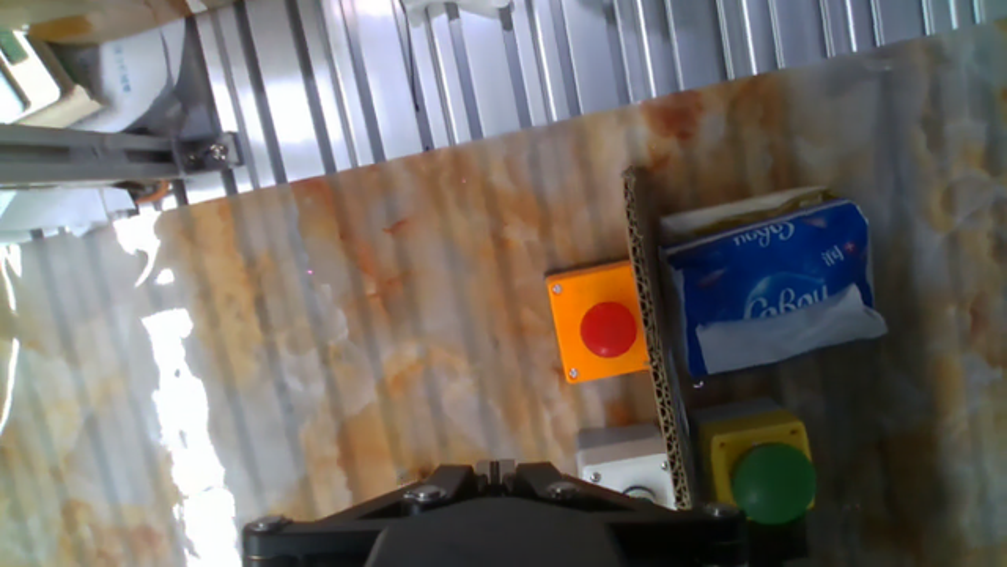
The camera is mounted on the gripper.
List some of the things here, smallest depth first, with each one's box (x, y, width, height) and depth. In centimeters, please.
blue tissue pack: [662, 198, 224, 180], 49.5 cm
orange box with red button: [546, 261, 102, 122], 49.8 cm
yellow box with green button: [694, 398, 121, 126], 51.4 cm

